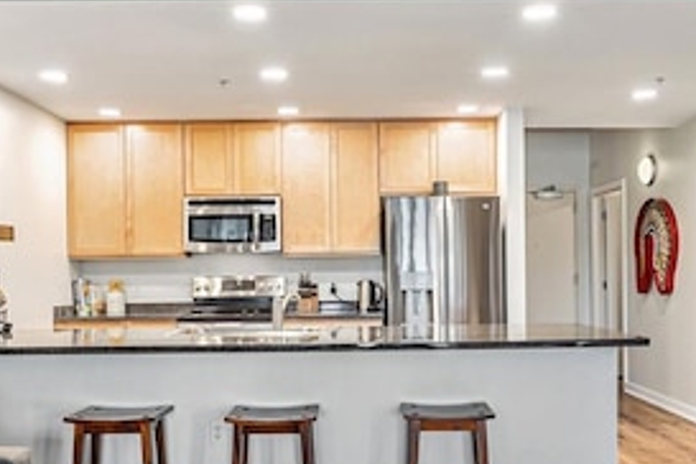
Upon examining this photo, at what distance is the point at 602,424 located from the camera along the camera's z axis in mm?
3902

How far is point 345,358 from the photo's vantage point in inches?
153

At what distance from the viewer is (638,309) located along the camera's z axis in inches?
297

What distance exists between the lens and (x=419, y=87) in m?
5.31

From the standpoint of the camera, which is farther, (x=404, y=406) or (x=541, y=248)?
(x=541, y=248)

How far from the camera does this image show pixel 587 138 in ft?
28.4

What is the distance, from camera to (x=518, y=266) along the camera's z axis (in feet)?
19.9

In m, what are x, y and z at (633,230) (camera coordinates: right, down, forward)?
(2.70, 0.00, 7.55)

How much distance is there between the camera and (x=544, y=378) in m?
3.90

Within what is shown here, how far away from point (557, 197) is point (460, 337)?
5.19 metres

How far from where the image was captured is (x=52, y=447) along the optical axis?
3.90 m

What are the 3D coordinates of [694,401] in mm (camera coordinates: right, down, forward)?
(2799, 1372, 6367)

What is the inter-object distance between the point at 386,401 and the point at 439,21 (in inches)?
73.3

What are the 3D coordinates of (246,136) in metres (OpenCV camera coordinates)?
(-0.80, -0.74, 6.38)

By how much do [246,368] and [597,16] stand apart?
7.88 feet

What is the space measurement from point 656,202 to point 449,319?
2388mm

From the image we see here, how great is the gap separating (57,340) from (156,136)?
2747 millimetres

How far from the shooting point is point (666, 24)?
4.01 metres

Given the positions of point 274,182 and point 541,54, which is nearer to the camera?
point 541,54

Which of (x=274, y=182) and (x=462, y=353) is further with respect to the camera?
(x=274, y=182)

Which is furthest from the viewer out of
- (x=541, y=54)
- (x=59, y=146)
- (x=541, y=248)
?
(x=541, y=248)

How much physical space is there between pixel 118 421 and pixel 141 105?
2.94m

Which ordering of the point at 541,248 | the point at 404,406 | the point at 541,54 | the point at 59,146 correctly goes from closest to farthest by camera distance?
the point at 404,406 → the point at 541,54 → the point at 59,146 → the point at 541,248
